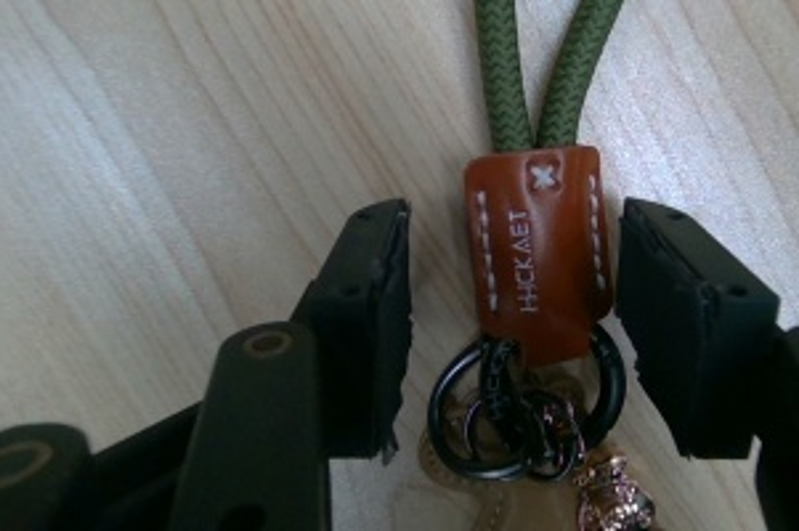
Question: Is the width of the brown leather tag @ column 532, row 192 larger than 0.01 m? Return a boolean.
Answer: True

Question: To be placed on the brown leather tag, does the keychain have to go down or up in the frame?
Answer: Up

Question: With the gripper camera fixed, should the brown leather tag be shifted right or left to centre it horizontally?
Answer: Left

